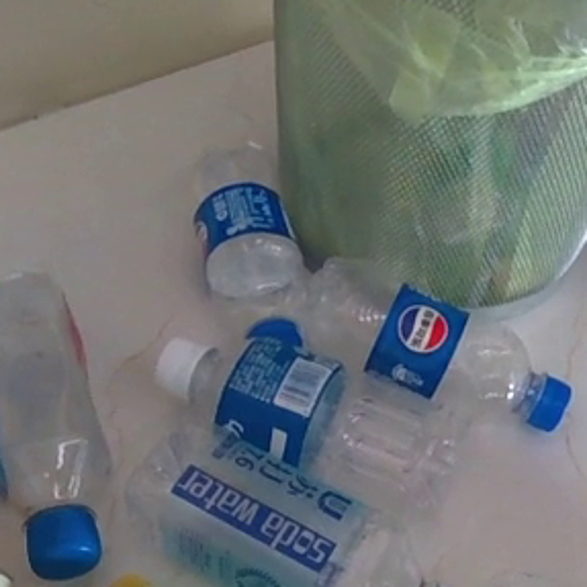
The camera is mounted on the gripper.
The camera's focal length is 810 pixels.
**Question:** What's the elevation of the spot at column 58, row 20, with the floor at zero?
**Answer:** 4.7 cm

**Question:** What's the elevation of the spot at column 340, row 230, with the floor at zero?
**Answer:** 5.4 cm

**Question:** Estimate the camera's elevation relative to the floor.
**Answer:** 36.6 cm

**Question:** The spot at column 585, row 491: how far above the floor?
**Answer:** 0.0 cm

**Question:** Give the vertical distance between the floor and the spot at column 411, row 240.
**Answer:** 6.9 cm

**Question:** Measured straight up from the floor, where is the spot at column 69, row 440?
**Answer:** 4.4 cm

